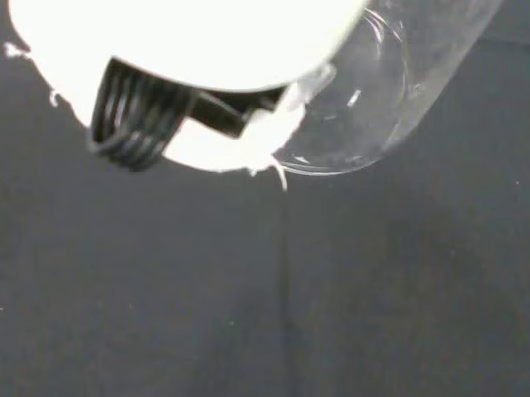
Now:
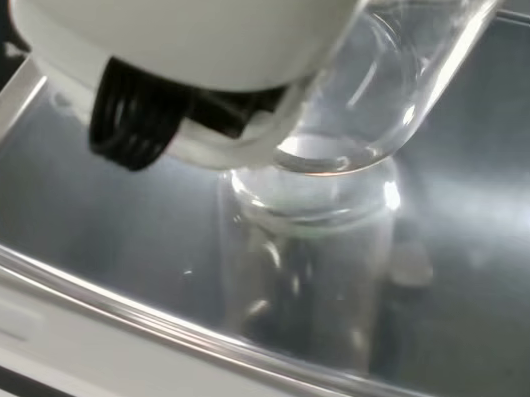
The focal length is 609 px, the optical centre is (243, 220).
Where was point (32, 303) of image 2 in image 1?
out of view
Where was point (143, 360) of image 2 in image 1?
out of view
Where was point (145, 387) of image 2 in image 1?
out of view
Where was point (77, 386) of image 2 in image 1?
out of view
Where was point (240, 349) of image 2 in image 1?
out of view
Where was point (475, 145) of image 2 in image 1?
out of view
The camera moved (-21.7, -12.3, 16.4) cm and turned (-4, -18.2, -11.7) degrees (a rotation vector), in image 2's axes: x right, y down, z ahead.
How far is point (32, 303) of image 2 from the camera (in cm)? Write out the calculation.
Same point in image 1: out of view, so can't triangulate
Depth: about 18.5 cm
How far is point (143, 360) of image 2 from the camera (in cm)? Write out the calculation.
Same point in image 1: out of view, so can't triangulate
Depth: about 17.5 cm
